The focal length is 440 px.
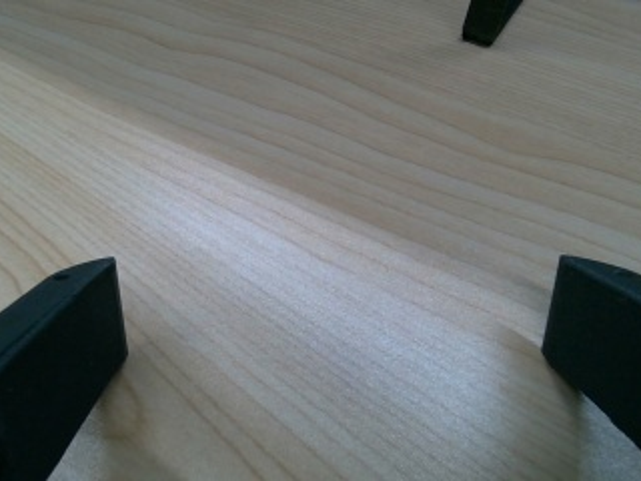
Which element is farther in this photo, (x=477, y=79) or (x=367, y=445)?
(x=477, y=79)

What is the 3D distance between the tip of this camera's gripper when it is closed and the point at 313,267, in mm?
36

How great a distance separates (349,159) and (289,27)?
0.11 meters

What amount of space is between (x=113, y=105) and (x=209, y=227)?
9.0 centimetres

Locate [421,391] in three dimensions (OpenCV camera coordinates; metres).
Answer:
(0.029, 0.043, 0.126)

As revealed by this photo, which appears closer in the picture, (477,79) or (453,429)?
(453,429)

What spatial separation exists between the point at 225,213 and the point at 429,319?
0.08m

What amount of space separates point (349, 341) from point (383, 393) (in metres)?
0.02

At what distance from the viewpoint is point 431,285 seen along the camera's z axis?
0.15m

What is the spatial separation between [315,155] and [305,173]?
0.039 feet

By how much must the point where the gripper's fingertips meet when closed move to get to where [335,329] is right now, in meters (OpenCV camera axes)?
(0.003, 0.019, 0.022)

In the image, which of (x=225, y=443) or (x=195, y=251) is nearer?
(x=225, y=443)

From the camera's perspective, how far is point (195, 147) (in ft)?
0.59

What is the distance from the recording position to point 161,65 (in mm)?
217

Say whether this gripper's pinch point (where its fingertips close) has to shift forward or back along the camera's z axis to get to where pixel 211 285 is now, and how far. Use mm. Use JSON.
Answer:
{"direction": "forward", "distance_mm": 29}

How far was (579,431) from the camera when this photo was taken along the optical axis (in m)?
0.12

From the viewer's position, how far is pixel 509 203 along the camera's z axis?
174 mm

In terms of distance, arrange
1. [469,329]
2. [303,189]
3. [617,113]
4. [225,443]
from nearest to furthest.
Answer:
[225,443]
[469,329]
[303,189]
[617,113]

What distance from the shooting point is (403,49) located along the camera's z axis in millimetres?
239

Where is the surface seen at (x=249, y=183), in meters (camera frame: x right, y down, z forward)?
(-0.028, -0.023, 0.170)

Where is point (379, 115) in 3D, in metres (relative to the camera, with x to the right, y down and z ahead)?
(0.027, -0.057, 0.202)

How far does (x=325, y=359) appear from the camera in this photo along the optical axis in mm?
129

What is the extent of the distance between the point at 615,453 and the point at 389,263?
0.08m

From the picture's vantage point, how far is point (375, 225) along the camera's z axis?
0.16 metres

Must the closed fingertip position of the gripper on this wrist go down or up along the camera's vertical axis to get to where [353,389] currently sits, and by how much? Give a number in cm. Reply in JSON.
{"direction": "down", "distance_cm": 3.4}

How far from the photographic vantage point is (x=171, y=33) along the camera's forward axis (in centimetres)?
23.8

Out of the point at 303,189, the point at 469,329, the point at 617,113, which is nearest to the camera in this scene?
the point at 469,329
